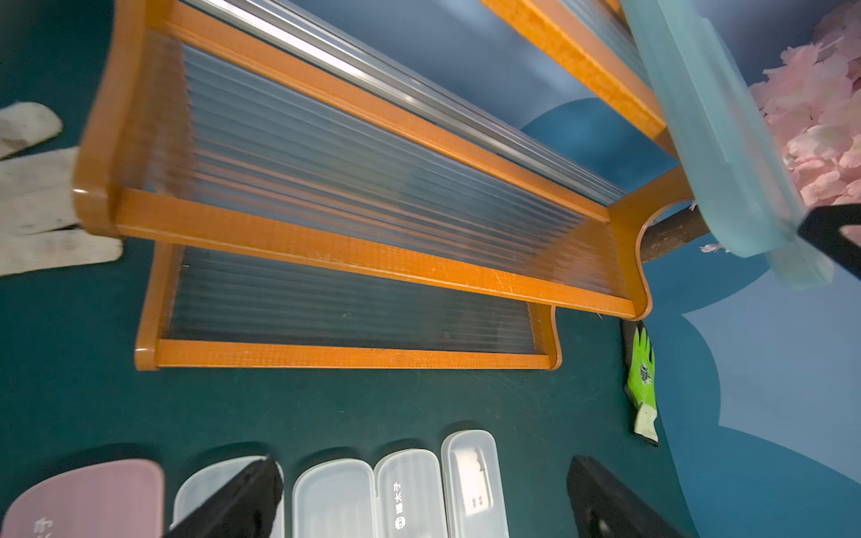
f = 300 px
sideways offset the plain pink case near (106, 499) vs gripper left: 21.6 cm
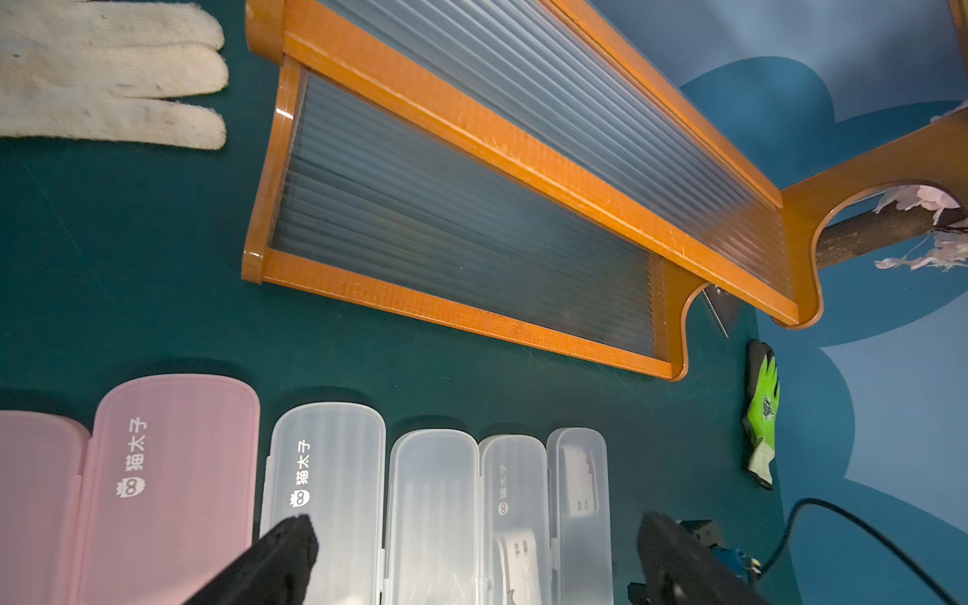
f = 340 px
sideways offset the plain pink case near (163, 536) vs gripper left: 16.8 cm
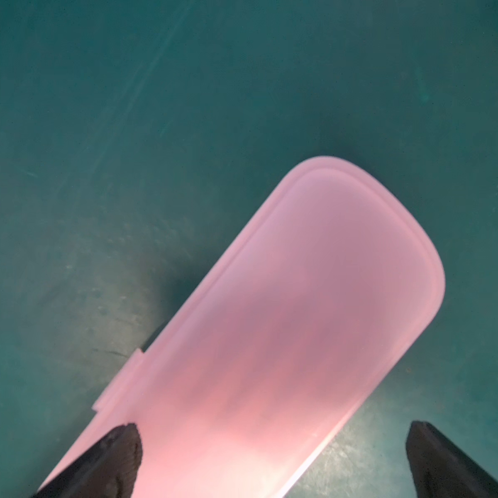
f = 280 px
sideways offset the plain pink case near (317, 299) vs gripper right: 1.6 cm
